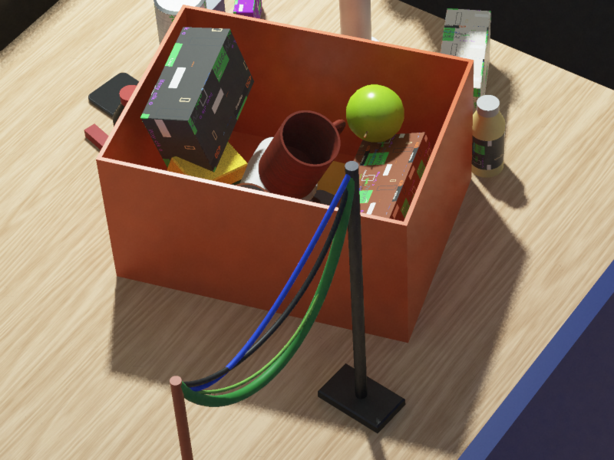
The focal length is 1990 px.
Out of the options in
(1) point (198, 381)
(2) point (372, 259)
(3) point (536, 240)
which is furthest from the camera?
(3) point (536, 240)

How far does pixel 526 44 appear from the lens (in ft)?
10.409

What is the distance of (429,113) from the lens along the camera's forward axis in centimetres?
263.3

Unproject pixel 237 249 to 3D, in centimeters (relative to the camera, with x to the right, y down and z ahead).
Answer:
(-8.7, 2.5, 249.2)

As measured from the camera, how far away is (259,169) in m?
2.559

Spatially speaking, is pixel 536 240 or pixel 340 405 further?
pixel 536 240

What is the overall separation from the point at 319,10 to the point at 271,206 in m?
0.622

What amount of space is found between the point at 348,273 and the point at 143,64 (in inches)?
23.65

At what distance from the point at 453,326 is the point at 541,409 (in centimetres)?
71.3

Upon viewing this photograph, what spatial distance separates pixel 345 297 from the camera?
98.04 inches

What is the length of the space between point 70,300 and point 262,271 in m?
0.270

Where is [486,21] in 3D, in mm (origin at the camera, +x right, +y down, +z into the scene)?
(250, -292, 2775)

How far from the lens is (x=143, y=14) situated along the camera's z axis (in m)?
2.964

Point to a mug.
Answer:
(300,153)

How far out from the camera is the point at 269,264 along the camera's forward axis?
2492 millimetres

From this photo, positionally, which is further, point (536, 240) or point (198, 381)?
point (536, 240)

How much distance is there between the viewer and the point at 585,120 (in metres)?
2.770

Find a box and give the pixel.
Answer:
(198,97)

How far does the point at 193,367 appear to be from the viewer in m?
2.506
